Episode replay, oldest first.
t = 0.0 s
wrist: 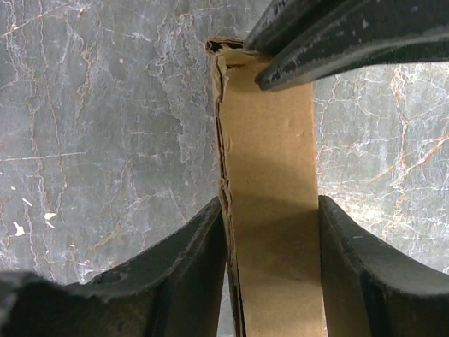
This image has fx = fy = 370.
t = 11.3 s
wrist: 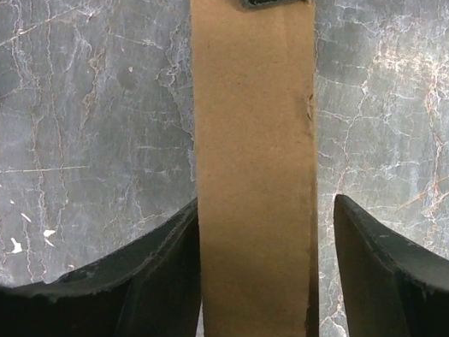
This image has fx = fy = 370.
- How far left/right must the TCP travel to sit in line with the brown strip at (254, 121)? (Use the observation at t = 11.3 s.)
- left by 0.4 cm
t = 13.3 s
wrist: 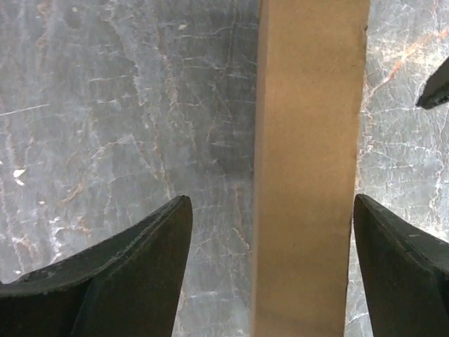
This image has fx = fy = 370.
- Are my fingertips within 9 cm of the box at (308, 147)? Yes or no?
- yes
